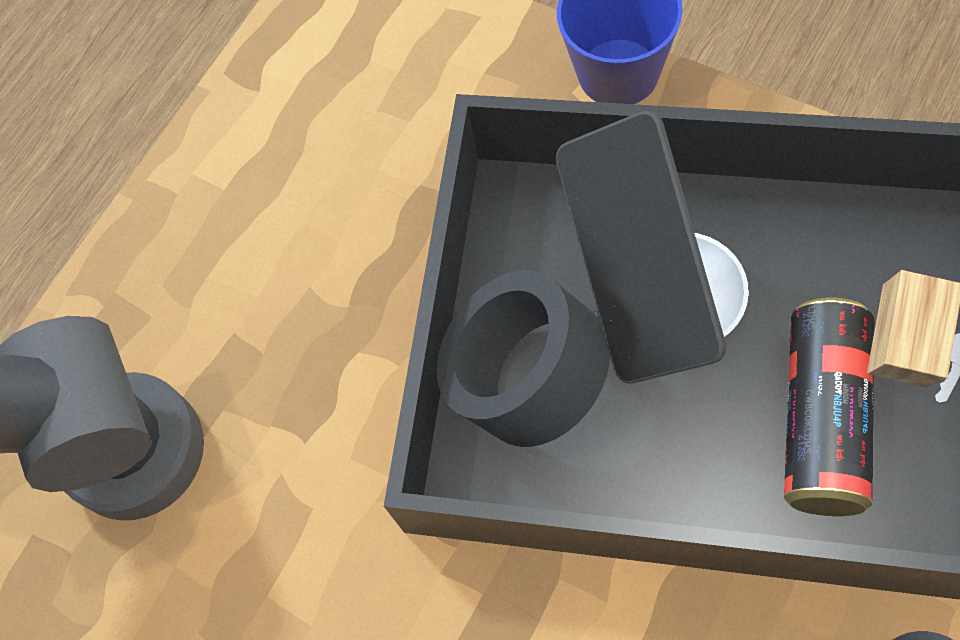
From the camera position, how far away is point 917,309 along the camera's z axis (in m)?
0.687

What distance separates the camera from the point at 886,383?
75.9cm

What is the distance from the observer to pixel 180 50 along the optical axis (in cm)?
208.3

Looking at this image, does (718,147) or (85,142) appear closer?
(718,147)

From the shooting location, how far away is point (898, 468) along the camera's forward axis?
73.6 centimetres

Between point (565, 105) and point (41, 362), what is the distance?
1.260 ft

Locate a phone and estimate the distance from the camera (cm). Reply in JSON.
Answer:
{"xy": [640, 249], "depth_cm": 70.4}

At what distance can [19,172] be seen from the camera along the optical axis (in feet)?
6.612

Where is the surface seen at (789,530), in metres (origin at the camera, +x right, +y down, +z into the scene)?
(0.200, 0.136, 0.728)

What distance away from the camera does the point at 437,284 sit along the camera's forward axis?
74.6cm

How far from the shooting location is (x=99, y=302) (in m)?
0.853

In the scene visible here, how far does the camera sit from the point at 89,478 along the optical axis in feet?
2.319

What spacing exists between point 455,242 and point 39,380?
29.2 centimetres

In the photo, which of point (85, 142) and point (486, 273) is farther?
point (85, 142)

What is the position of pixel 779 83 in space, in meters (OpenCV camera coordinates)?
(0.510, -0.403, 1.917)

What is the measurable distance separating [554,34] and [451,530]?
0.413m

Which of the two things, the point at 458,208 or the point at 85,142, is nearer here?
the point at 458,208

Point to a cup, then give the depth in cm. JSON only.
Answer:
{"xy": [618, 40], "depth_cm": 89.0}

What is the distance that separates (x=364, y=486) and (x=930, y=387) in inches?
15.27
